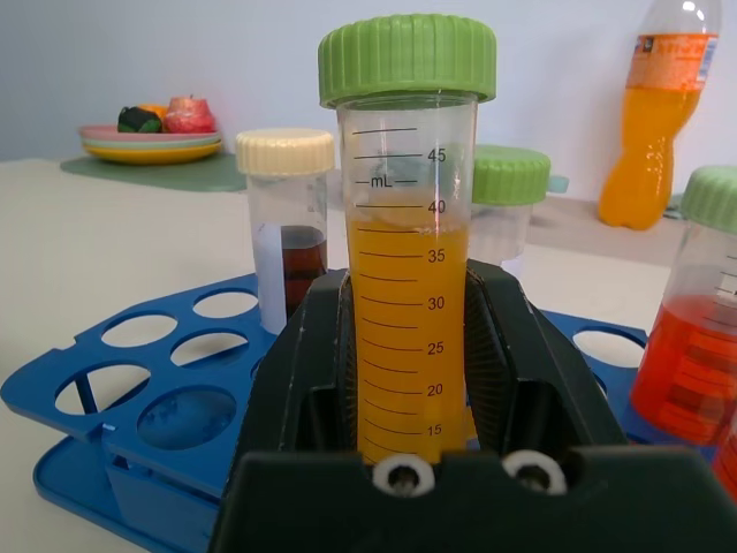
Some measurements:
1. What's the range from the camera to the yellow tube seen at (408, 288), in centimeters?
Approx. 8.8 cm
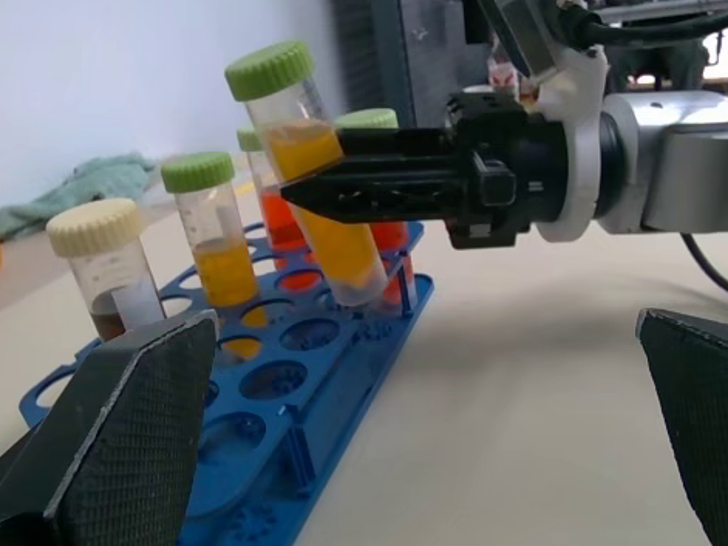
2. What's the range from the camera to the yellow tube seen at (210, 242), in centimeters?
Approx. 30.8 cm
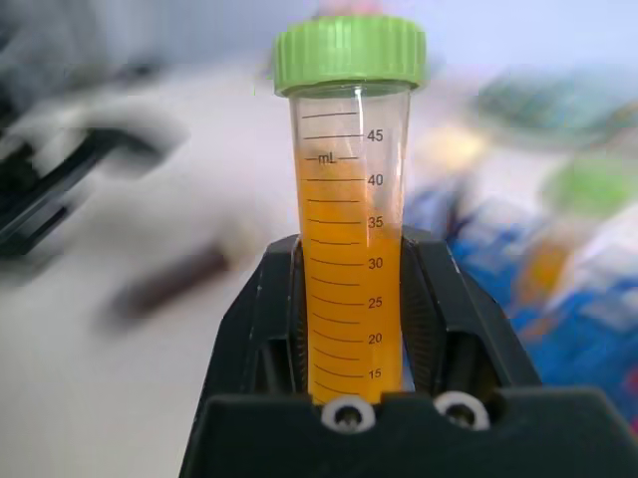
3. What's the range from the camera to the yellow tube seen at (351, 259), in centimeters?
Approx. 8.9 cm
